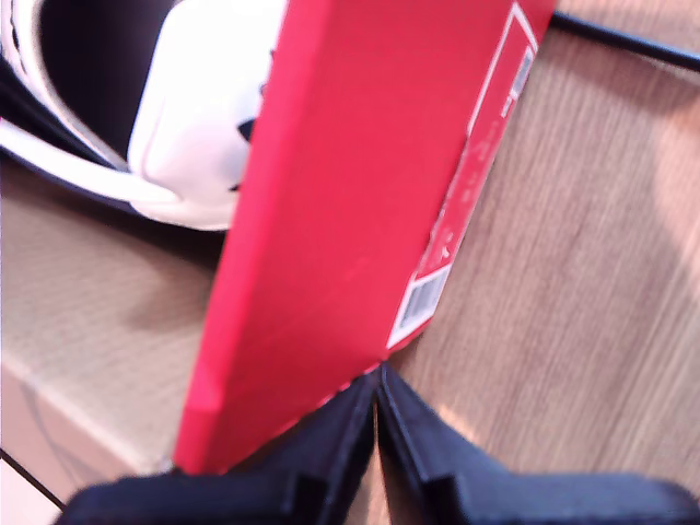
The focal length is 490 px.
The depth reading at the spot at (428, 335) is 18.1 centimeters.
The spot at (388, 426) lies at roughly 10.3 centimeters from the camera.
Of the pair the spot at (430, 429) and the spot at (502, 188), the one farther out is the spot at (502, 188).
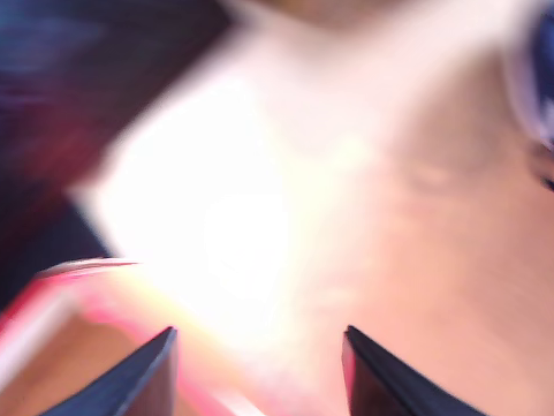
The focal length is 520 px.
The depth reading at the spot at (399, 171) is 37.4 centimeters.
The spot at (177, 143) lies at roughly 42.6 centimeters from the camera.
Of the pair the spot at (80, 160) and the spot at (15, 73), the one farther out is the spot at (80, 160).
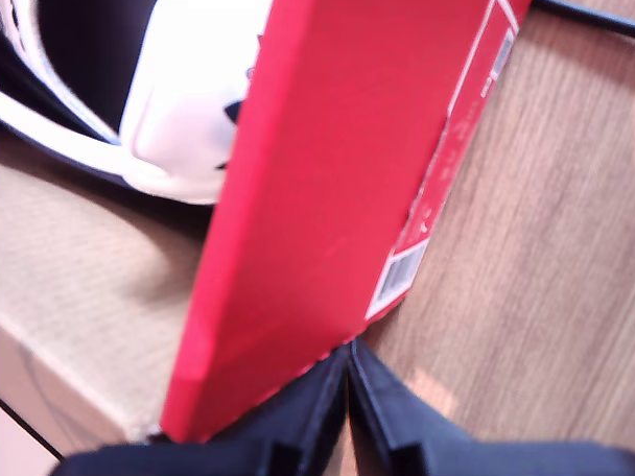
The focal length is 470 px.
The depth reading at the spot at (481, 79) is 13.8 centimeters.
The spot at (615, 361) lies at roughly 14.5 centimeters from the camera.
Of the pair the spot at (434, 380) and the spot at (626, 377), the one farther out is the spot at (434, 380).
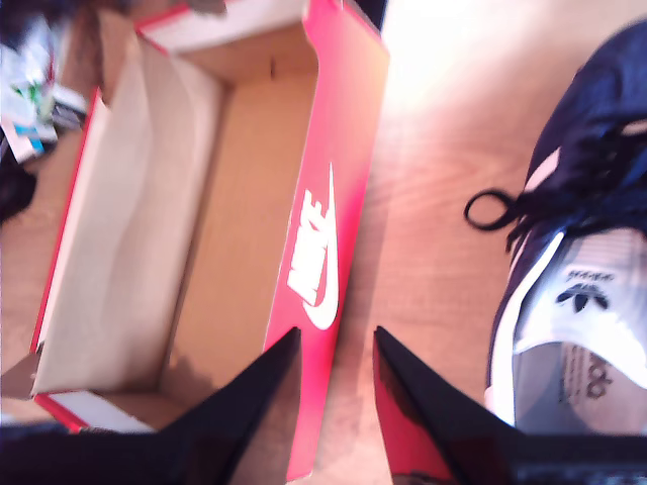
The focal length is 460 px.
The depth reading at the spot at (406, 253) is 34.0 centimeters.
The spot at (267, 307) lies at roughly 39.8 centimeters from the camera.
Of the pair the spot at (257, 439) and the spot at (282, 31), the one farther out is the spot at (282, 31).
